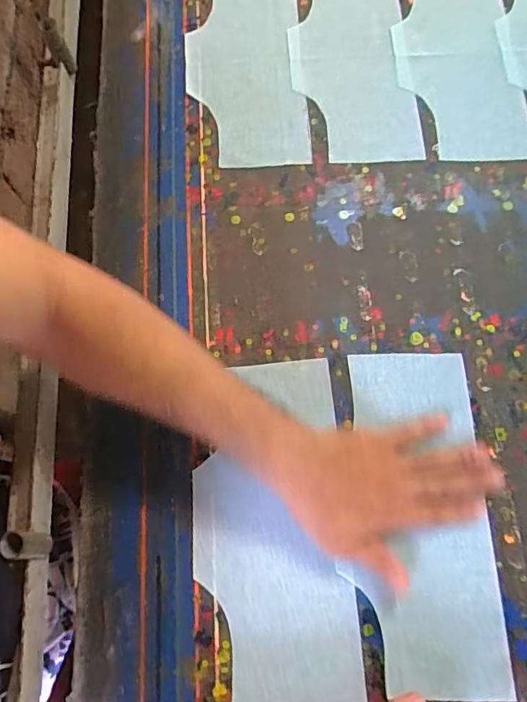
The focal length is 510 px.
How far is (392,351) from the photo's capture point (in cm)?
51.4

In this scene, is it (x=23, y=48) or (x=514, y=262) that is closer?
(x=514, y=262)

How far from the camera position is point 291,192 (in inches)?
21.95

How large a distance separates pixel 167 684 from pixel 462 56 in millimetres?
727

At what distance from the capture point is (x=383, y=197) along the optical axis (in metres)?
0.561

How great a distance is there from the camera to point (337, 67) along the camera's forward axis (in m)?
0.601

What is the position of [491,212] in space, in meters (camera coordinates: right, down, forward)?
(0.241, -0.148, 0.566)

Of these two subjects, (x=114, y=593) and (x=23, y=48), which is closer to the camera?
(x=114, y=593)

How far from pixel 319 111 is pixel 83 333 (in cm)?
39.8

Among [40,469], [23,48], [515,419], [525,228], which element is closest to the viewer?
[40,469]

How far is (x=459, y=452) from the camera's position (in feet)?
1.561

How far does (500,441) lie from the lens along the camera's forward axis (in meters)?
0.494

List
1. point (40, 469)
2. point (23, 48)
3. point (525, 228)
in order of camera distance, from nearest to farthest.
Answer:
1. point (40, 469)
2. point (525, 228)
3. point (23, 48)

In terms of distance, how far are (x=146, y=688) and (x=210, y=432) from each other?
22.3 centimetres

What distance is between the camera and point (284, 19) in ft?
2.051

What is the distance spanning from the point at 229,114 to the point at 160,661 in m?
0.552

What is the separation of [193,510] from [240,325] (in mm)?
181

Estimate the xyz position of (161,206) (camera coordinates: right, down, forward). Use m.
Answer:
(-0.112, -0.157, 0.549)

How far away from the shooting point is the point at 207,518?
0.462 m

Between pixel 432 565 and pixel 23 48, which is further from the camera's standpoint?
pixel 23 48

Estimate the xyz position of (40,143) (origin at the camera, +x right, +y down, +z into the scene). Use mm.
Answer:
(-253, -235, 562)

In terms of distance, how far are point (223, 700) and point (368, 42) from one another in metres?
0.704

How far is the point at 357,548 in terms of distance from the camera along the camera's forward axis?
0.439 meters
